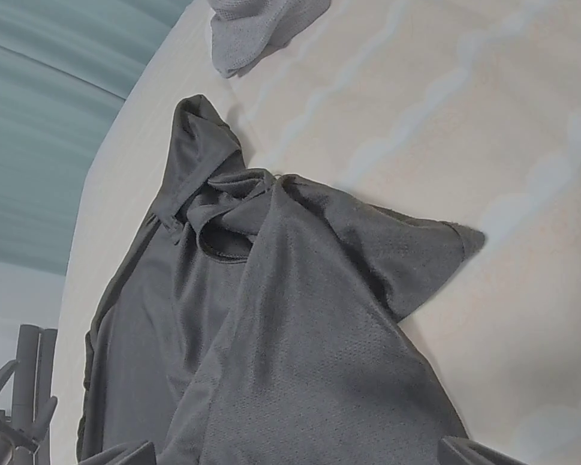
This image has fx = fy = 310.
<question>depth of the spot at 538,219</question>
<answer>Looks like 10.3 centimetres.</answer>
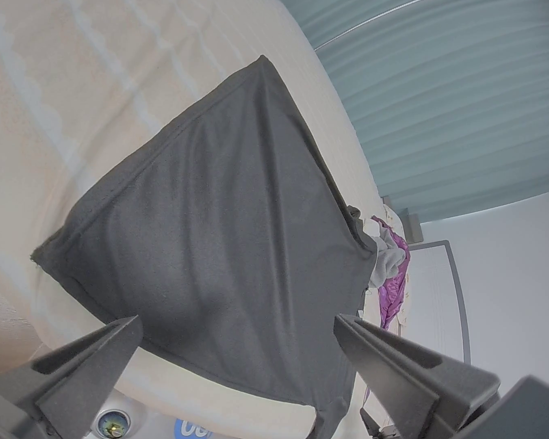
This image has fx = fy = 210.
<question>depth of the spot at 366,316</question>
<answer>Looks like 57.5 centimetres.</answer>
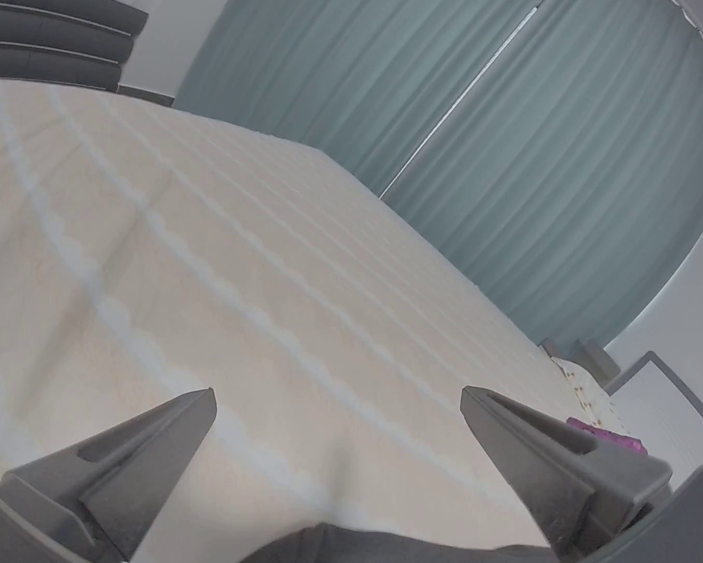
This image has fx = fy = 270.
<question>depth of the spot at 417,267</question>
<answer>Looks like 62.0 centimetres.</answer>
